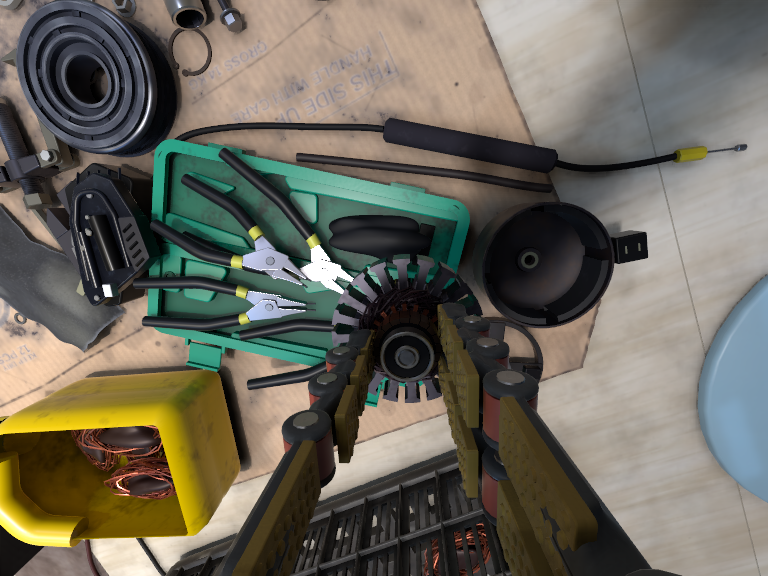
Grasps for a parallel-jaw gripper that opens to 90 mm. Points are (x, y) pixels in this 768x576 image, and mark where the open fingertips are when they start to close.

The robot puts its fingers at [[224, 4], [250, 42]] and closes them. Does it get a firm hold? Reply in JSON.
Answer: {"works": true}

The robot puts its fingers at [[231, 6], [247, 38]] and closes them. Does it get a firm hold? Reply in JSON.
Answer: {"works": true}

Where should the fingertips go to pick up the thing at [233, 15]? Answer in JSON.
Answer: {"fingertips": [[226, 5], [245, 43]]}

